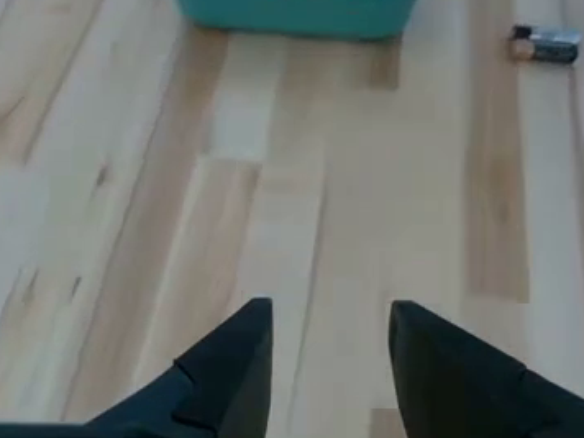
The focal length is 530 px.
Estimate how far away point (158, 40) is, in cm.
41.3
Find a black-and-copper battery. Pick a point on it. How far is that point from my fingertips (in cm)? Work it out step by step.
Where the fingertips would meet: pixel (335, 330), depth ~ 11.0 cm
Black-and-copper battery: pixel (548, 45), depth ~ 40.5 cm
Forward = object depth - fingertip depth = 40.5 - 11.0 = 29.5 cm
Right of the fingertips ~ 19.2 cm
Down from the fingertips ~ -16.7 cm
Straight-line distance = sqrt(forward**2 + right**2 + down**2) = sqrt(29.5**2 + 19.2**2 + (-16.7)**2) = 39.0 cm
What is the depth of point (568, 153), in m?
0.371
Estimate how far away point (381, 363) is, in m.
0.300
